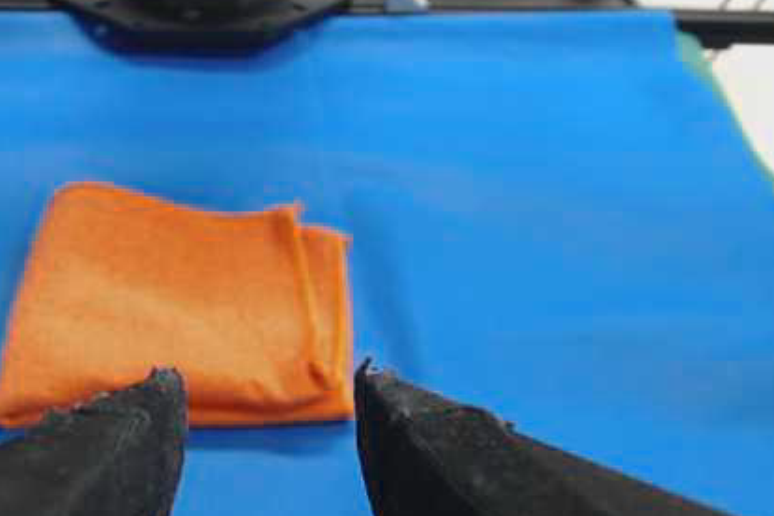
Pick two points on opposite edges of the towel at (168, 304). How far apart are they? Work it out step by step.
Physical span: about 15.4 cm
Opposite edges: (12, 304), (350, 304)
Span in the image = 350 - 12 = 338 px
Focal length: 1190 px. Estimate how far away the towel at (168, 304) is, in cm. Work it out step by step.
Depth = focal length * physical span / span in the image = 1190 * 15.4 / 338 = 54.2 cm
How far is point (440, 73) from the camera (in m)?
0.76
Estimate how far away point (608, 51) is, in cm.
78.7
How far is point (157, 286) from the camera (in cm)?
55.0
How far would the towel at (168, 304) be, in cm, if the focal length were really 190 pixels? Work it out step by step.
Depth = focal length * physical span / span in the image = 190 * 15.4 / 338 = 8.7 cm
